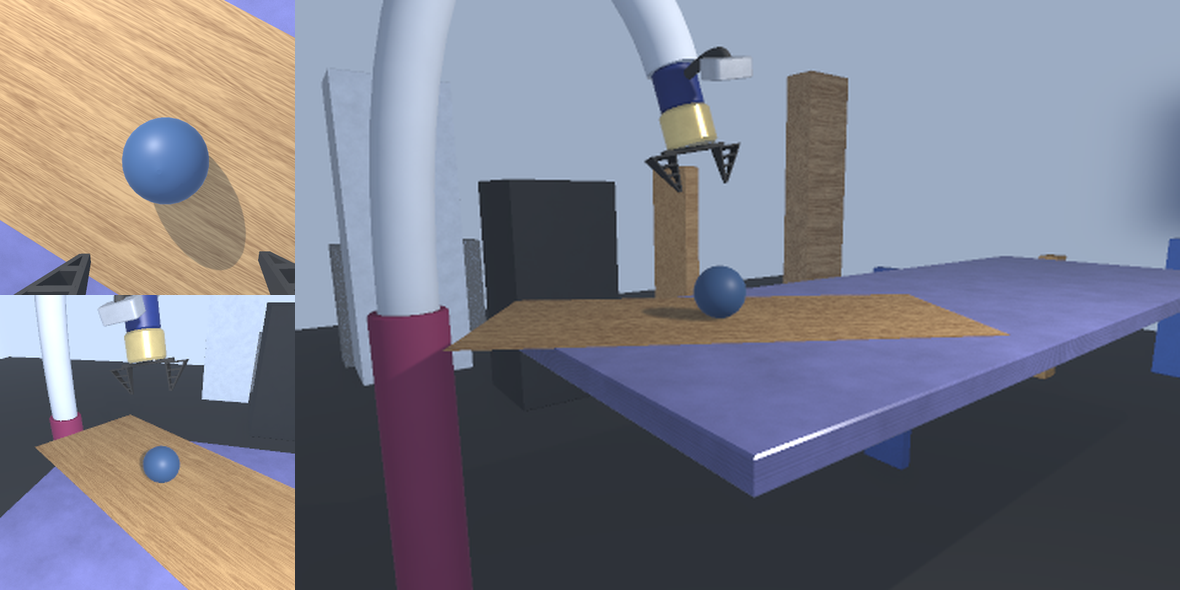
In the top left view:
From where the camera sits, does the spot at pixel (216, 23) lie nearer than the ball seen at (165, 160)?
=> no
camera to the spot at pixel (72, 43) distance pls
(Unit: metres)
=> 0.299m
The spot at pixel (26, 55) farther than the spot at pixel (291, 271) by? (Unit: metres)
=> 0.191m
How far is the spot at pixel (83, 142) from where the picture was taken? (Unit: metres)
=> 0.316m
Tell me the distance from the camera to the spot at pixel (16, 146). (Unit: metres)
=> 0.330m
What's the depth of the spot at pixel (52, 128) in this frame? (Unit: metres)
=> 0.319m
